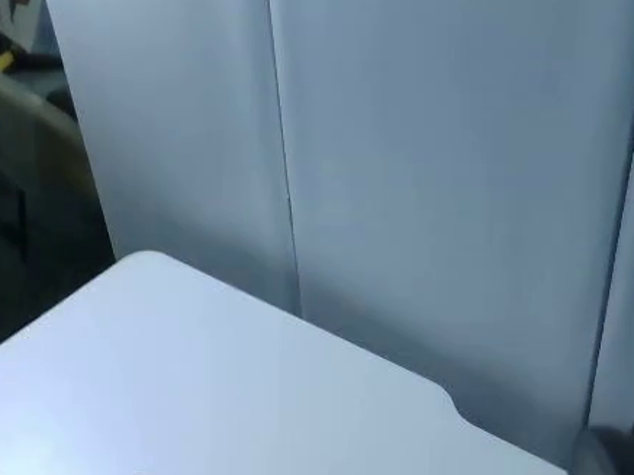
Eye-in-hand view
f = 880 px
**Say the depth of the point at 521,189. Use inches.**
32.1 in from the camera.

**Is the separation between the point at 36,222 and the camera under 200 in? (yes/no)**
Yes.

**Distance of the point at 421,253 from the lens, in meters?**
That's 0.959 m.

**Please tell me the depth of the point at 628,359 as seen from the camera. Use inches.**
Somewhere near 33.1 in.

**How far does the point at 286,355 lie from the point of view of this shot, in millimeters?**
Depth: 1045 mm.

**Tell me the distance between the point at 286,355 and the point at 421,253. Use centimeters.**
They're about 21.1 cm apart.

